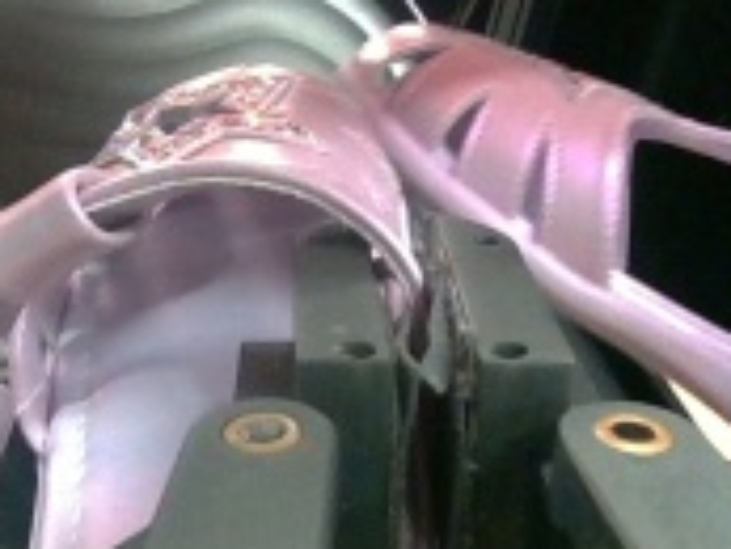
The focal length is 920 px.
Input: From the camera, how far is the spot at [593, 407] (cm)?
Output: 8.1 cm
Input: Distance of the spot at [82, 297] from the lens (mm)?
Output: 133 mm
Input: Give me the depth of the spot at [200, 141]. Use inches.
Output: 5.3 in
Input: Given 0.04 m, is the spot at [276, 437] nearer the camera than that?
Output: no
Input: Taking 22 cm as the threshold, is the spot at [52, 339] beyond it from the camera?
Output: no
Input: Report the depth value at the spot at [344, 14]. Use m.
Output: 0.351 m
